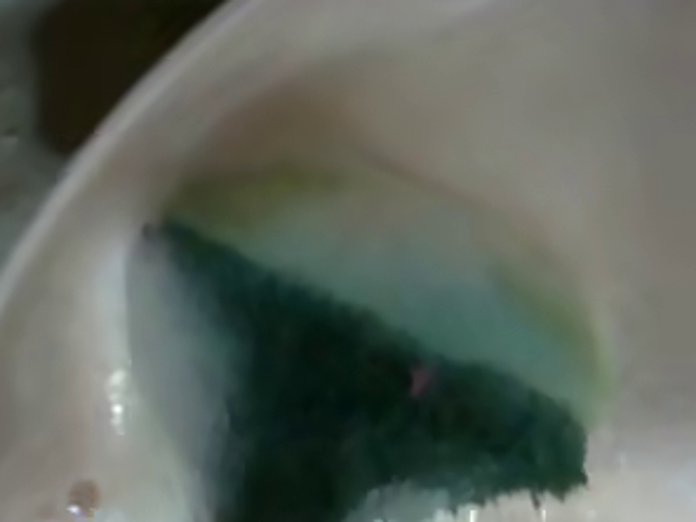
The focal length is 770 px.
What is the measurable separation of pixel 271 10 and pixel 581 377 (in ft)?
0.177

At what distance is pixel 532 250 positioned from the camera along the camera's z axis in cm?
8.7

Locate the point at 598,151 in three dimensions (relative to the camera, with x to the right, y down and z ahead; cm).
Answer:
(2.7, -1.2, 8.4)

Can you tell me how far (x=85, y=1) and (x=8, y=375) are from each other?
0.145 ft

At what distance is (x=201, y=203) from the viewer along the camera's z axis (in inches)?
3.22

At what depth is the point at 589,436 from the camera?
0.307 feet

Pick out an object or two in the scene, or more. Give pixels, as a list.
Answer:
- green sponge [377, 398]

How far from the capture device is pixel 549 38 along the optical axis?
0.080 meters

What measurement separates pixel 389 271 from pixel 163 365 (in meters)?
0.027

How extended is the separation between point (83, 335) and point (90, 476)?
1.9 cm

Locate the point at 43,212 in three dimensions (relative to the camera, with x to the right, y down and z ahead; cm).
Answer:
(-3.5, -0.6, 8.6)

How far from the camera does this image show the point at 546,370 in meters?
0.089

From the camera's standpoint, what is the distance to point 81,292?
8.5 cm

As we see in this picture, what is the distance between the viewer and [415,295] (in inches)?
3.30

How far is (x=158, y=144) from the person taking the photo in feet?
0.264
